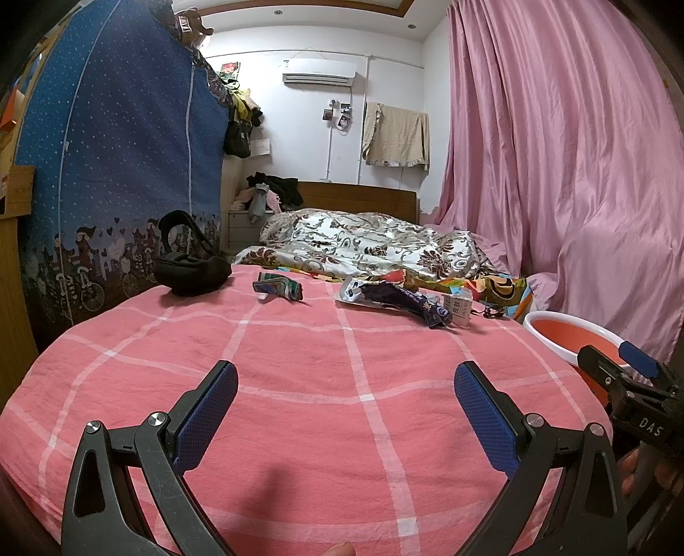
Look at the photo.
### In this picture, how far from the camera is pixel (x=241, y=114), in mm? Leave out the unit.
1880

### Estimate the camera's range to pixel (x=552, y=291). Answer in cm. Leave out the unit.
71.4

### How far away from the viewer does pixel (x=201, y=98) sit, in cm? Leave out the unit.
110.0

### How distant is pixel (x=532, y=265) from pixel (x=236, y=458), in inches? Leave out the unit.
60.0

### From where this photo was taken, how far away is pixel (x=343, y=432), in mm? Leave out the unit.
139

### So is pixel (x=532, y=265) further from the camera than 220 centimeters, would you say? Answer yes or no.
no

